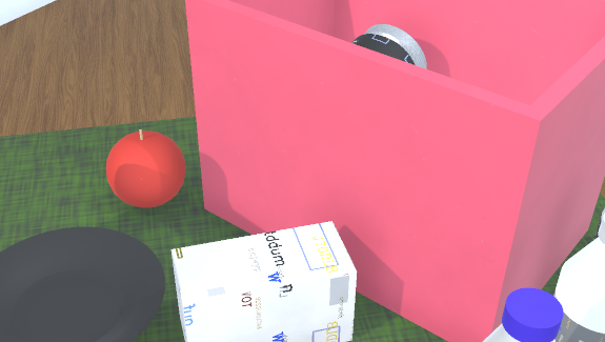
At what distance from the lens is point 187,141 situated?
84.5 cm

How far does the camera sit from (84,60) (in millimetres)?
2687

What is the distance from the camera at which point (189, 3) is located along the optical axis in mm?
624

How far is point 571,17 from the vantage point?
0.632 meters

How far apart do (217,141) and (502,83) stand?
0.845 feet

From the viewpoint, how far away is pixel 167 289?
66.3cm

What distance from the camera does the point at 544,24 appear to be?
2.132 ft

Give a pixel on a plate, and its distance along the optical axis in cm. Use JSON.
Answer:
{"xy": [61, 300], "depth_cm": 64.6}

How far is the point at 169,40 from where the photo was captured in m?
2.808

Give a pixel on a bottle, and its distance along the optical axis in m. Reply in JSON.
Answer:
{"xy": [603, 316], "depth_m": 0.488}

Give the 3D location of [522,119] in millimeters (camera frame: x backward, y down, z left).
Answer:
(-481, -31, -134)

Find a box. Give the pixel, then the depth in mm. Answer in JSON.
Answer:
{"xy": [264, 295], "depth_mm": 562}

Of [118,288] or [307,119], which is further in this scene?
[118,288]

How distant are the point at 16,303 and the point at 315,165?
0.907 ft

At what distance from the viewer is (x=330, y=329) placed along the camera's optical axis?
60.4cm

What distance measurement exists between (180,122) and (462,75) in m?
0.324

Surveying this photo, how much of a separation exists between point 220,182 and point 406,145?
223 mm

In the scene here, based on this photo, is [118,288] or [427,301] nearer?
[427,301]

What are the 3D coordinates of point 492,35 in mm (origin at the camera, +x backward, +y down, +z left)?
(-684, -117, -164)
